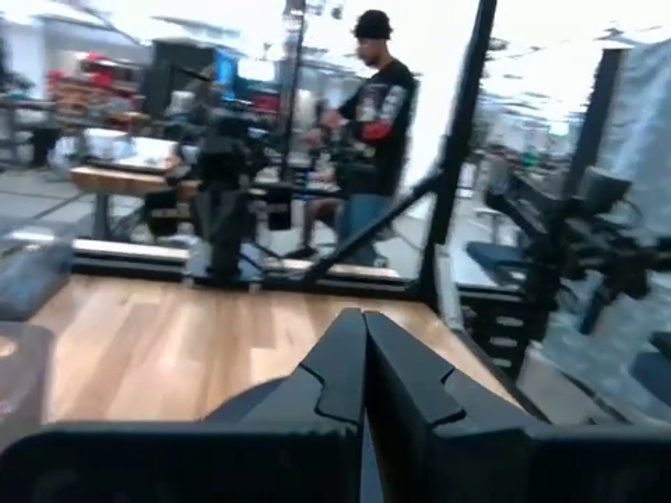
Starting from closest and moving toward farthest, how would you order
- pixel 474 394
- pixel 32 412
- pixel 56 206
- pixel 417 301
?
pixel 474 394 → pixel 32 412 → pixel 417 301 → pixel 56 206

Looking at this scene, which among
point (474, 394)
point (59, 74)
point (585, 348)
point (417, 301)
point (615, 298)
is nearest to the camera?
point (474, 394)

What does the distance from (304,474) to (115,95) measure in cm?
555.3

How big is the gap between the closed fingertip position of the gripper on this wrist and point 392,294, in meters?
0.727

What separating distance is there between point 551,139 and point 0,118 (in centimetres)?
574.5

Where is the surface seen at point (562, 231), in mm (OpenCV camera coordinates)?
(417, -37, 836)

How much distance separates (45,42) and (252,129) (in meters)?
5.352

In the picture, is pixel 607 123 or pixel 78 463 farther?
pixel 607 123

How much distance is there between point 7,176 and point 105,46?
182.0 centimetres

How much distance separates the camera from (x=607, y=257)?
710 millimetres

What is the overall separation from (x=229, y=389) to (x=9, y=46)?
5729 millimetres

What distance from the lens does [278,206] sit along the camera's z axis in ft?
1.947

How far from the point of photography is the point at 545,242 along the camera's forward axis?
0.861 m

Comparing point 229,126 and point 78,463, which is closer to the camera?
point 78,463

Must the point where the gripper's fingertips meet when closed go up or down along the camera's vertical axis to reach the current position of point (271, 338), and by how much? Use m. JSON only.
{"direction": "down", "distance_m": 0.098}

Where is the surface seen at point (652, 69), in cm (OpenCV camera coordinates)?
(159.8, -92.1, 229.7)

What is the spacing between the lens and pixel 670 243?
72.1 cm

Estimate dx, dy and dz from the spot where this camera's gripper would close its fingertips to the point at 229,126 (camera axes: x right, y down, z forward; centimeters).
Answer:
(-15.0, -18.8, 49.7)

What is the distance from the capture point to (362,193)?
1.927 metres

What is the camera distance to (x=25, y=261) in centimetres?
59.3

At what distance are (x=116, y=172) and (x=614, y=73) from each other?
2.565 metres

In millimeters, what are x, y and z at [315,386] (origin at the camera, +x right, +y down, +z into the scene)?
(-3, 20, 67)

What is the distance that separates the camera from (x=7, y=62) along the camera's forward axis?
15.213ft

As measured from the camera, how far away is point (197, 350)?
0.550m

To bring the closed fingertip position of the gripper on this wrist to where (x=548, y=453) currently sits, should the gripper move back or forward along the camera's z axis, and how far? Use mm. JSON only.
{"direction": "back", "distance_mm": 74}

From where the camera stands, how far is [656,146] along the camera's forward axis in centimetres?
225.2

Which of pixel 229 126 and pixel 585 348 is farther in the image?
pixel 585 348
